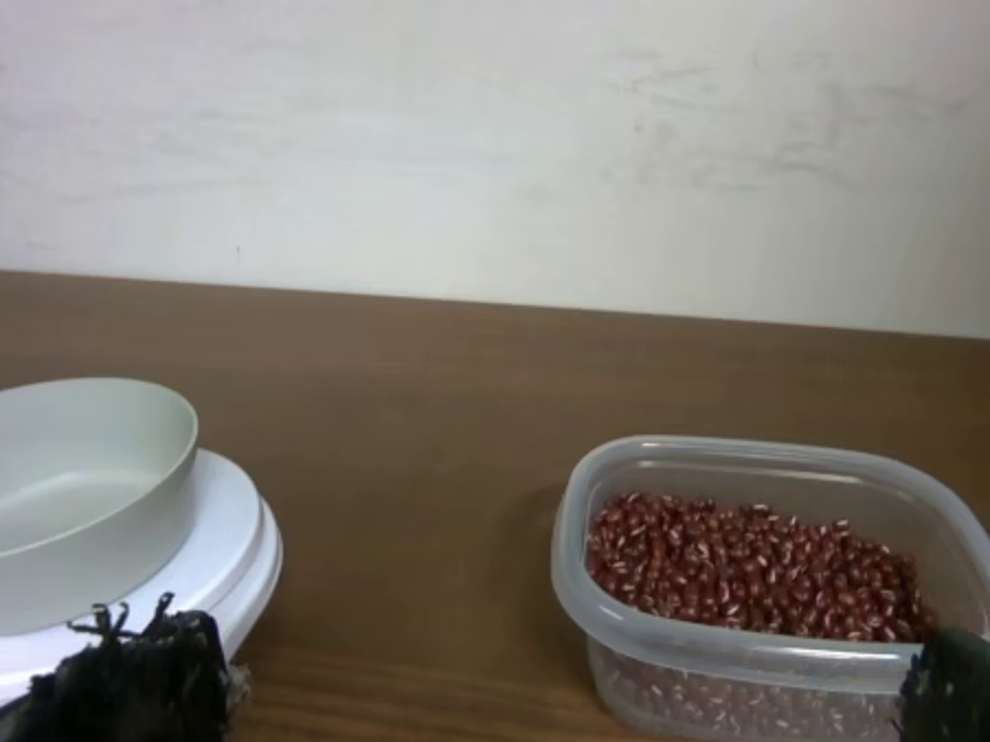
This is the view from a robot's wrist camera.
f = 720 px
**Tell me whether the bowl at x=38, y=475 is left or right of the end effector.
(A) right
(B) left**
B

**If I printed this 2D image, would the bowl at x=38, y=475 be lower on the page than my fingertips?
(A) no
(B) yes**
A

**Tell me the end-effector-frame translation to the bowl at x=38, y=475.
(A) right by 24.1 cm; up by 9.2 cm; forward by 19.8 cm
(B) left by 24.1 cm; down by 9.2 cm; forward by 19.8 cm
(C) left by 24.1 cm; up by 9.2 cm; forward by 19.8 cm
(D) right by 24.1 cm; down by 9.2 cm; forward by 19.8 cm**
B

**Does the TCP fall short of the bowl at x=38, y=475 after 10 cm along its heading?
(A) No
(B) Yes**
B

